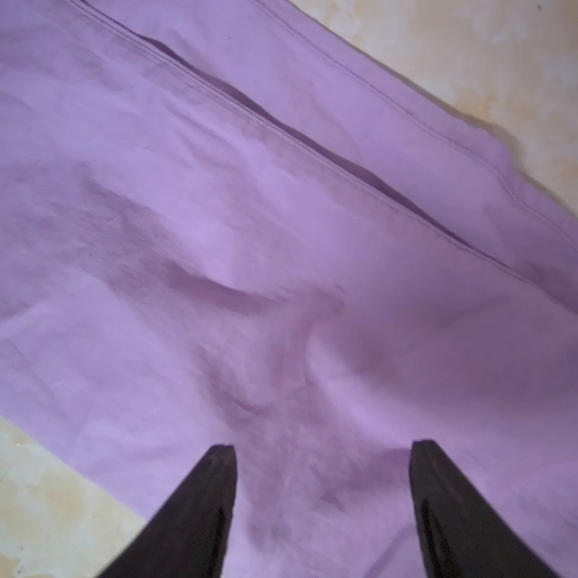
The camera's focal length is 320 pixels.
> How far is it from the fingertips to the puckered lilac cloth seen at [186, 237], in mm?
The separation between the fingertips and the puckered lilac cloth seen at [186, 237] measures 116 millimetres.
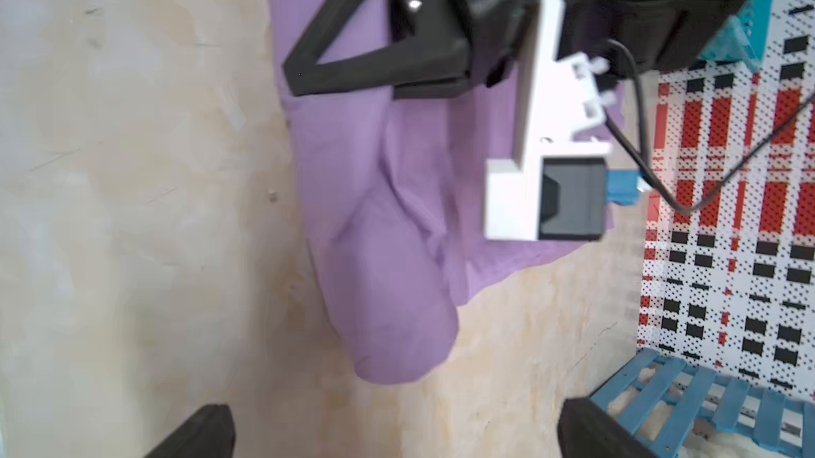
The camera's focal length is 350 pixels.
> How far is it from the fingertips to the cloth seen at [373, 230], in mm?
The separation between the fingertips and the cloth seen at [373, 230] measures 86 millimetres.
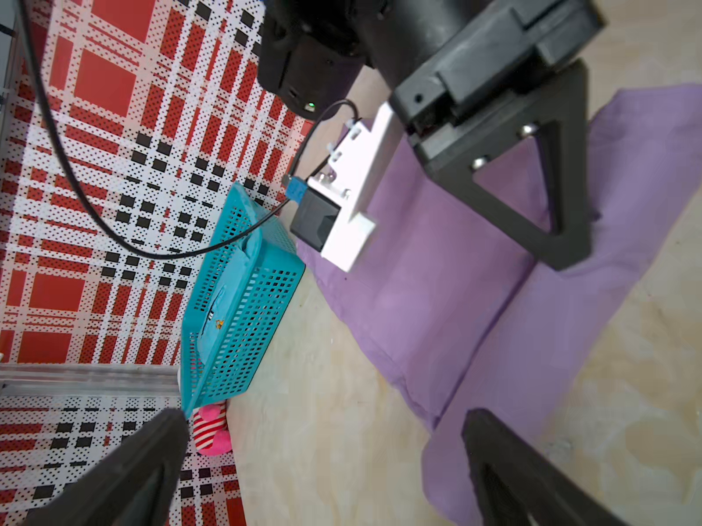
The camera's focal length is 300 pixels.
> How far is it from the fingertips to the basket seen at [241, 294], in mm?
The separation between the fingertips and the basket seen at [241, 294] measures 339 millimetres.
